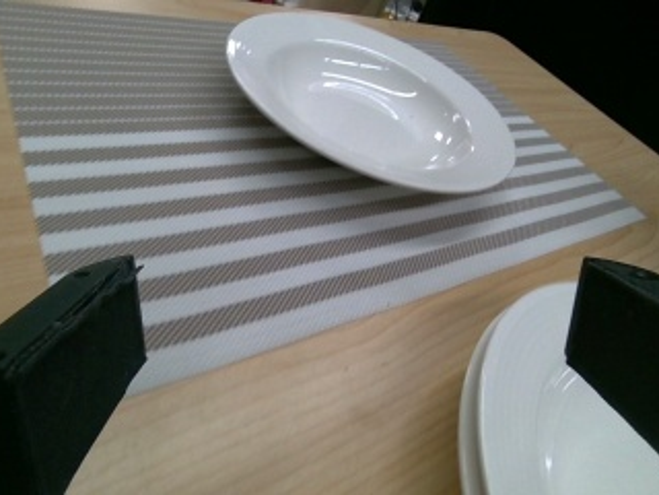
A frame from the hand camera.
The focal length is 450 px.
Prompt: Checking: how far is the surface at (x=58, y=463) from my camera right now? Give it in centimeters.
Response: approx. 6.1 cm

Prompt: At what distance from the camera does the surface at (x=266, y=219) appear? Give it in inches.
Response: approx. 9.4 in

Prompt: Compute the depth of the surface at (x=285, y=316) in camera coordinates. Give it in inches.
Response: approx. 7.9 in

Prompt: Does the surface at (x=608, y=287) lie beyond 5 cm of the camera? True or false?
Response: true

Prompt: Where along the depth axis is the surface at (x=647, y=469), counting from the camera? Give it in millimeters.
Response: approx. 186 mm

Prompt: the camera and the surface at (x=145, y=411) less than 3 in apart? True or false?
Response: false

